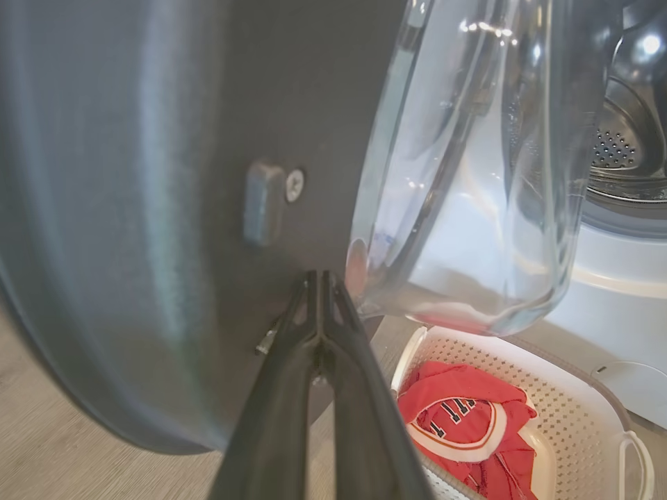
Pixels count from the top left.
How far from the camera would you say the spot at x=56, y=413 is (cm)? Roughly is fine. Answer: 54 cm
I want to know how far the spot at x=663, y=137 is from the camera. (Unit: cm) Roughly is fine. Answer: 63 cm
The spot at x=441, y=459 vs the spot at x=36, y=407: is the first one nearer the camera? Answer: yes
